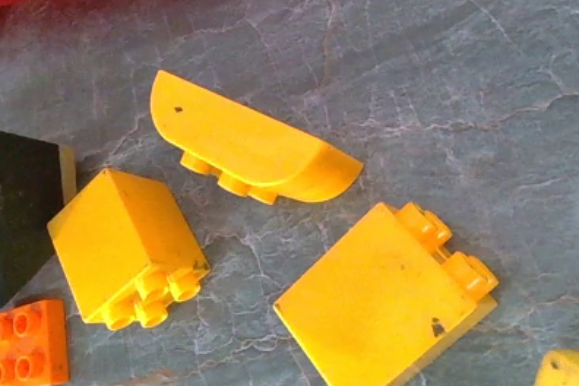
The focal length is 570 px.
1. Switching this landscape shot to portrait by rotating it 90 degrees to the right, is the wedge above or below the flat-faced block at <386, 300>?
above
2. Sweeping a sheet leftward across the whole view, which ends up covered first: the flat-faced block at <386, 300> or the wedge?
the flat-faced block
